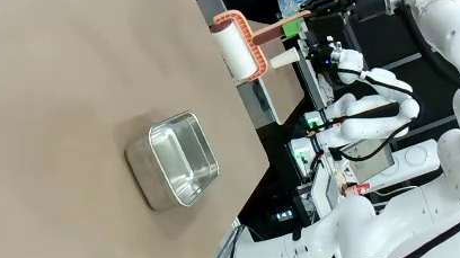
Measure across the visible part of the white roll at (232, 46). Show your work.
Real size: about 9.8 cm
Edges: (223, 26), (247, 77)
Size in the image = sqrt((247 - 223)^2 + (77 - 26)^2) = 56 px
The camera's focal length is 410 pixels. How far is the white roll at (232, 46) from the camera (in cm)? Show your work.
Depth = focal length * real size / size in the image = 410 * 9.8 / 56 = 71.8 cm
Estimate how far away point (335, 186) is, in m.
2.717
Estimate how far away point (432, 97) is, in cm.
450.7
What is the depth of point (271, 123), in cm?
223.7
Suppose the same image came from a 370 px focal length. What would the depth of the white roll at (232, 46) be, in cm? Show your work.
Depth = focal length * real size / size in the image = 370 * 9.8 / 56 = 64.8 cm
